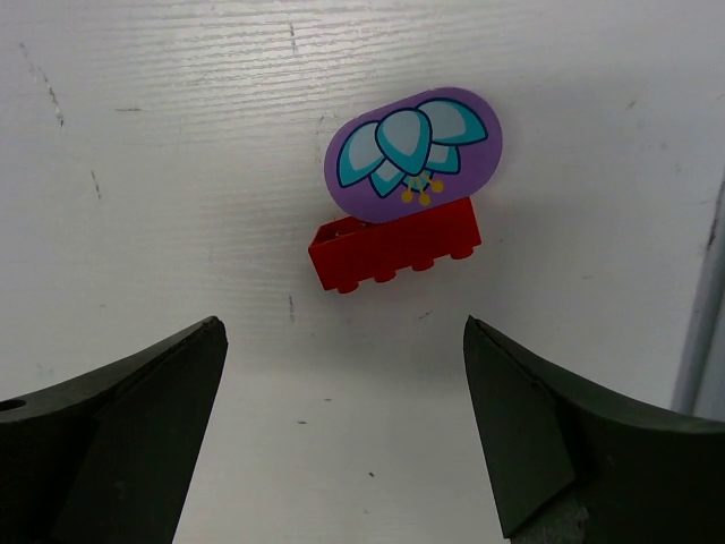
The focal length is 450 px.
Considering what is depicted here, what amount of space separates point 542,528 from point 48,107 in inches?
9.12

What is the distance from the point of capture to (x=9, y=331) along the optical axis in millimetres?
233

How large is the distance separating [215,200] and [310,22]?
0.08 metres

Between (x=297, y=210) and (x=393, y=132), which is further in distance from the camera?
(x=297, y=210)

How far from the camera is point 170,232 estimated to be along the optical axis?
0.21 metres

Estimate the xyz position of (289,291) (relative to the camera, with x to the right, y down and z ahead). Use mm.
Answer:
(-35, 6, 214)

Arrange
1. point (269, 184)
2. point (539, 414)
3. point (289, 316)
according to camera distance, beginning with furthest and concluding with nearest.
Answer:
point (289, 316) → point (269, 184) → point (539, 414)

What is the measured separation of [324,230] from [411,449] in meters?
0.14

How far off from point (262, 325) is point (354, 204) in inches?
3.59

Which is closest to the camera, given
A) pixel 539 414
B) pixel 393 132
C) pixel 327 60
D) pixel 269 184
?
pixel 539 414

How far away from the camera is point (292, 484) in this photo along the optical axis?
26.4 centimetres

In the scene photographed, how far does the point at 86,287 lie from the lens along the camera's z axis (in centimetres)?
22.0

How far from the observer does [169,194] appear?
19.9 centimetres

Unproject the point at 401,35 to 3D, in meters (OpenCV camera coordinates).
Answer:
(0.015, -0.093, 0.169)

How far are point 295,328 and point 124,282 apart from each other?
8.7cm

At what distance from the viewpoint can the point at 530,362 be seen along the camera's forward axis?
10.5 cm

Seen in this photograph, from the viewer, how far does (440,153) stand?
0.505 feet

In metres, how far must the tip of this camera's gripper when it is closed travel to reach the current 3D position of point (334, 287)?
0.03

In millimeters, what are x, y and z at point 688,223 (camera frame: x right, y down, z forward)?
(141, -24, 190)

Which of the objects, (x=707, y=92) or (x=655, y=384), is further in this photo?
(x=655, y=384)

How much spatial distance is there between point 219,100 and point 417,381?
16.1 centimetres

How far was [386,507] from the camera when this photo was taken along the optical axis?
26.7cm

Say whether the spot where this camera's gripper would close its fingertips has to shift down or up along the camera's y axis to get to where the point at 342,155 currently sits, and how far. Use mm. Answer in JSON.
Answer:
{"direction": "up", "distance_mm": 60}

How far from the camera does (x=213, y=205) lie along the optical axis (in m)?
0.20

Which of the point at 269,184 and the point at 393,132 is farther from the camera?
the point at 269,184

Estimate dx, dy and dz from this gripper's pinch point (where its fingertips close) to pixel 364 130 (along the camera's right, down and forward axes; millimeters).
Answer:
(7, -68, 4)

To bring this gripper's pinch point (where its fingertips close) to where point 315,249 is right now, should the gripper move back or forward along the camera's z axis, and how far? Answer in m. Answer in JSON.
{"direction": "forward", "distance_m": 0.023}
